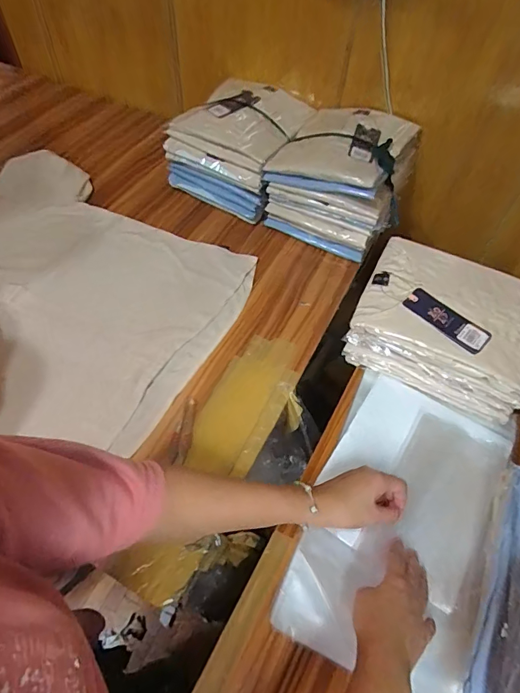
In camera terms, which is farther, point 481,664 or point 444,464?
point 444,464

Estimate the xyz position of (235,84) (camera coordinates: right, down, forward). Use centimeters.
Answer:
(-5.3, -56.3, 89.5)

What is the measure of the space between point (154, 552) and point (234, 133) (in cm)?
72.5

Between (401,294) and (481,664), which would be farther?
(401,294)

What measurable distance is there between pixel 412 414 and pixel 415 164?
55.9cm

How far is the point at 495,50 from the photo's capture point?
697mm

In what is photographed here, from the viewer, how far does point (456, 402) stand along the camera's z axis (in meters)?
0.62

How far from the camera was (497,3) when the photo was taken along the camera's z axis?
0.66 metres

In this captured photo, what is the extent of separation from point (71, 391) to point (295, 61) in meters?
0.87

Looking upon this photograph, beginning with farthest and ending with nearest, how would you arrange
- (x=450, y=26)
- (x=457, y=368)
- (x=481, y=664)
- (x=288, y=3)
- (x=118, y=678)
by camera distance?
1. (x=118, y=678)
2. (x=288, y=3)
3. (x=450, y=26)
4. (x=457, y=368)
5. (x=481, y=664)

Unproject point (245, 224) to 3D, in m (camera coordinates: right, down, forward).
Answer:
(-0.031, -0.257, 0.873)

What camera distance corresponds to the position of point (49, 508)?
293 millimetres

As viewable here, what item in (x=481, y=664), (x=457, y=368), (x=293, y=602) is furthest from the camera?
(x=457, y=368)

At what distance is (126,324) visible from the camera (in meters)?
0.70

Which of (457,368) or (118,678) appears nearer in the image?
(457,368)

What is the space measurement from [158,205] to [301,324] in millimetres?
421

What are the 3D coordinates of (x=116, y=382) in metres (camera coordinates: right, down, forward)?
(-0.219, 0.056, 0.631)

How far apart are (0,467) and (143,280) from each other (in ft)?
1.78

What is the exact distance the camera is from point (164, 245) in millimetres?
816

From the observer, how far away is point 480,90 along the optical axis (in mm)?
742

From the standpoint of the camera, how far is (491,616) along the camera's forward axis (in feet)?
1.36

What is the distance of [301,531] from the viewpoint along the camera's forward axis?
0.53 m

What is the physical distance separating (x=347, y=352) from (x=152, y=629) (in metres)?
1.06
